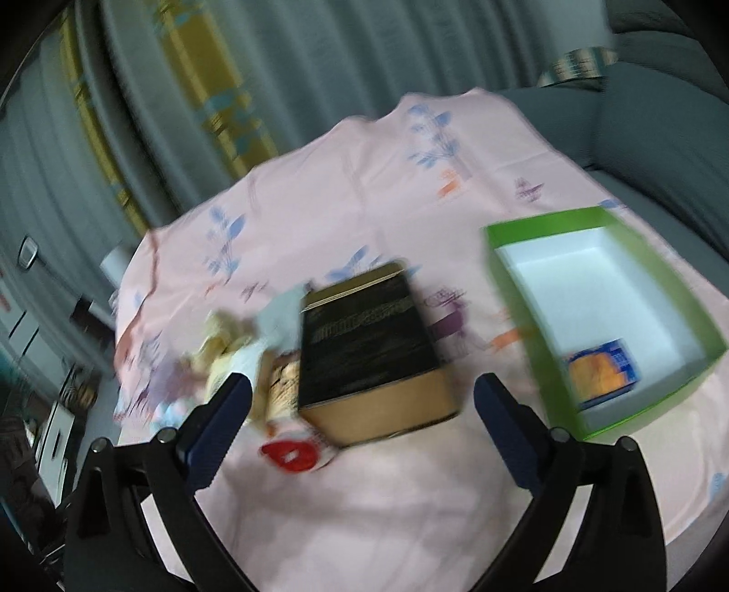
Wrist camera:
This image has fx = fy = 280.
The depth of the spot at pixel (212, 487) is 24.4 cm.
Of the spot at pixel (154, 270) and the spot at pixel (364, 114), the one in front from the camera's view is the spot at pixel (154, 270).
Of the two, the spot at pixel (338, 102) and the spot at pixel (436, 494), the one nearest the camera is the spot at pixel (436, 494).
Between the spot at pixel (428, 283) and the spot at pixel (202, 465), the more distant from the lens is the spot at pixel (428, 283).
As the crow flies, the spot at pixel (338, 102) to the spot at pixel (202, 465) is 107.0 cm.
